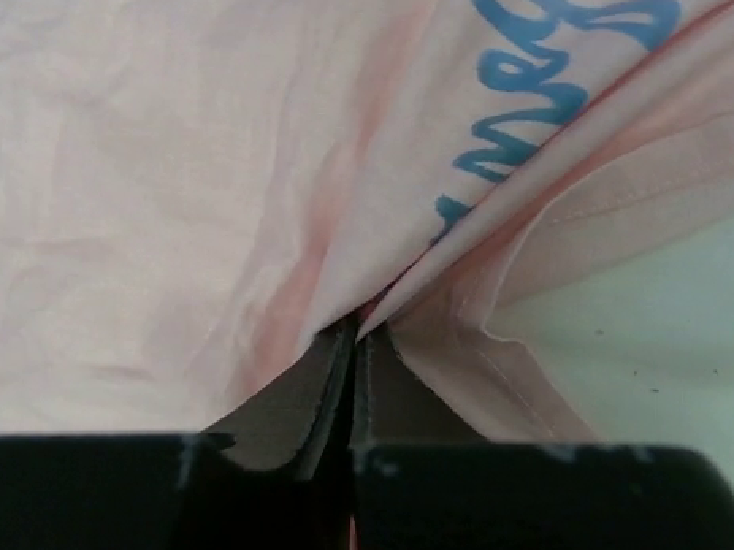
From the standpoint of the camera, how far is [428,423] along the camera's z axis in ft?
0.267

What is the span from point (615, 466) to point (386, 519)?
12mm

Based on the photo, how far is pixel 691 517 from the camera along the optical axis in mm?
31

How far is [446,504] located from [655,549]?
0.010 metres

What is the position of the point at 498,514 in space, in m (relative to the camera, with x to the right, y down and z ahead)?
(0.007, 0.012, 0.031)

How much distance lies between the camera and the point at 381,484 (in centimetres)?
3.2

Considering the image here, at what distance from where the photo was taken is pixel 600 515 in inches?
1.21

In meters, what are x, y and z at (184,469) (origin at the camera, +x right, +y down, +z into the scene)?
(-0.010, 0.010, 0.034)

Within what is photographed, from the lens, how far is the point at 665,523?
30mm

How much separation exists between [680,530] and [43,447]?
3.3cm

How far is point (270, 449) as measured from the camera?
0.072m

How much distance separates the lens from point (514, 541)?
0.099 feet

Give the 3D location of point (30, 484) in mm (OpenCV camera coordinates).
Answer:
(-17, 11, 33)

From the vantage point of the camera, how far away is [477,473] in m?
0.032

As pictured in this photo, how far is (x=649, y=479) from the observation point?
32 millimetres

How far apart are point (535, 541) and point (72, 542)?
0.073ft
